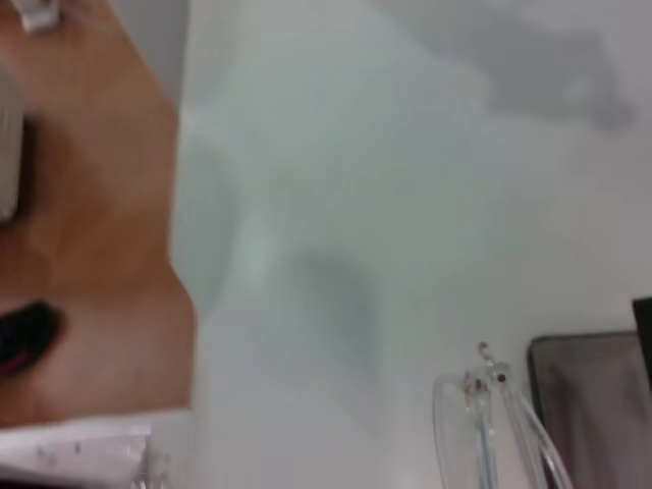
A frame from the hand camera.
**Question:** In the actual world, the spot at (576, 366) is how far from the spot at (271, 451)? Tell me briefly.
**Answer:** roughly 17.8 centimetres

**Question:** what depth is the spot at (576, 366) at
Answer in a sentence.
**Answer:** The depth is 34.9 centimetres.

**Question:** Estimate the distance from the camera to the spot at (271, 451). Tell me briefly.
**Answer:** About 35.2 centimetres.

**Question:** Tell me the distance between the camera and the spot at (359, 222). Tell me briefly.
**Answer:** 41.0 centimetres or so.

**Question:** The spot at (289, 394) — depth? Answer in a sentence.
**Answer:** Its depth is about 36.5 centimetres.

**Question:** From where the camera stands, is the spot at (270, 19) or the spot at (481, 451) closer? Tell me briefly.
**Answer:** The spot at (481, 451).

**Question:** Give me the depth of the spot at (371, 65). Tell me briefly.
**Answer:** Roughly 47.0 centimetres.

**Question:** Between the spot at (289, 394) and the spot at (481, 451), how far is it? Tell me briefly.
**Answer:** About 11.2 centimetres.

